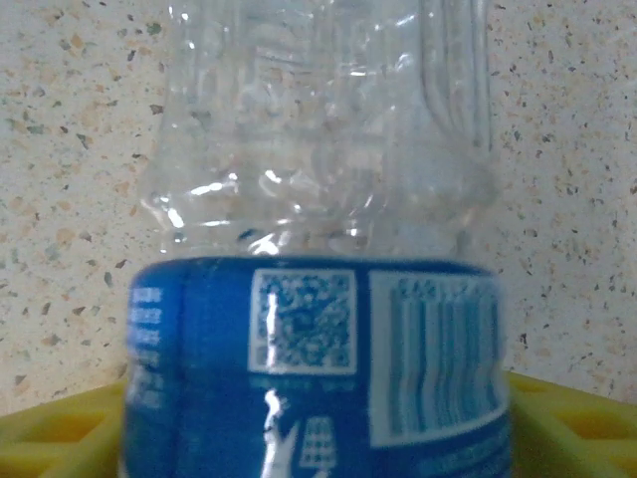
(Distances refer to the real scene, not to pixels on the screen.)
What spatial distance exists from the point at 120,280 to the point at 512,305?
4.61 inches

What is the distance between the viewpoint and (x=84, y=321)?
0.09m

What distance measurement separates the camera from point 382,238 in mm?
115

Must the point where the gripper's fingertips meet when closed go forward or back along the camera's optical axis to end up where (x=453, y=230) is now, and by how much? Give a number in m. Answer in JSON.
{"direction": "forward", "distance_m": 0.030}

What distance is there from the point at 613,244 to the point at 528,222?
1.63 inches

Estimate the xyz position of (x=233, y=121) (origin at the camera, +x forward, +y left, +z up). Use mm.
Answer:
(106, 23, 33)

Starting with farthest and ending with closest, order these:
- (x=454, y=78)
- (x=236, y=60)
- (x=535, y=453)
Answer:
(x=454, y=78), (x=236, y=60), (x=535, y=453)

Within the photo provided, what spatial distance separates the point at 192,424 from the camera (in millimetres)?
47

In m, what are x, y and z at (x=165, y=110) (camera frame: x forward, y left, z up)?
(0.101, 0.040, 0.035)

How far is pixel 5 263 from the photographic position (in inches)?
3.42

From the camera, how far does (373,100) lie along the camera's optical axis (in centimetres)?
11.8

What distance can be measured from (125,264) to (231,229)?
27mm

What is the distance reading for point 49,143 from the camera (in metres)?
0.09

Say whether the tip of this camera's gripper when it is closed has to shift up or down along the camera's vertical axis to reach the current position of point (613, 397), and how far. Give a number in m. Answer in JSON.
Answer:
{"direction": "down", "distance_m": 0.021}

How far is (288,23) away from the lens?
11.3 cm

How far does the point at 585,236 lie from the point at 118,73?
0.16 m

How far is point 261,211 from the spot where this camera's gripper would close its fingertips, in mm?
48

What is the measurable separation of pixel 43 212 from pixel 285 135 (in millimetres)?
62

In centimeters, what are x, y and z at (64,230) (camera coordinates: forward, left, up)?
(9.1, 6.0, 0.3)

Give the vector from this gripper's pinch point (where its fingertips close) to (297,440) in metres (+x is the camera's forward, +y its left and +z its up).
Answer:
(-0.048, 0.004, 0.012)

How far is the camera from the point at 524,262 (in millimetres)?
131

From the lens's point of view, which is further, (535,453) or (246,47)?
(246,47)

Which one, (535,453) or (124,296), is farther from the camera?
(124,296)

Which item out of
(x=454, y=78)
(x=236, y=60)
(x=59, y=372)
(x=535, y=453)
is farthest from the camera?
(x=454, y=78)

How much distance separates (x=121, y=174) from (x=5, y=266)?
32 mm

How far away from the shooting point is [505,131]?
13.5 centimetres

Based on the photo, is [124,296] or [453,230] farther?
[453,230]
